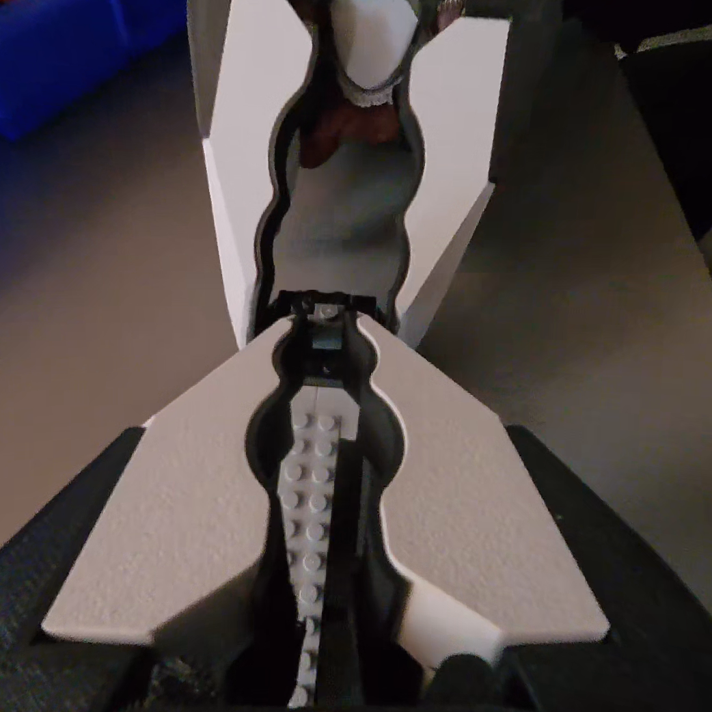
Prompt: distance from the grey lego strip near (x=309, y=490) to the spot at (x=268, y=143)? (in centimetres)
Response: Around 10.1 cm, point to point.

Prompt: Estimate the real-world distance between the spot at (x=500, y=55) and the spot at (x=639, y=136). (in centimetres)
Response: Roughly 15.9 cm.

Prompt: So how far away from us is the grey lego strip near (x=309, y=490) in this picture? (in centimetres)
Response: Around 16.1 cm.

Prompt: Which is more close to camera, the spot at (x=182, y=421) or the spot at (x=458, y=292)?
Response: Looks like the spot at (x=182, y=421).

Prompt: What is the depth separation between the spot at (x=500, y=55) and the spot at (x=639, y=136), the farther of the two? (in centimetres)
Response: Depth difference is 12.4 cm.

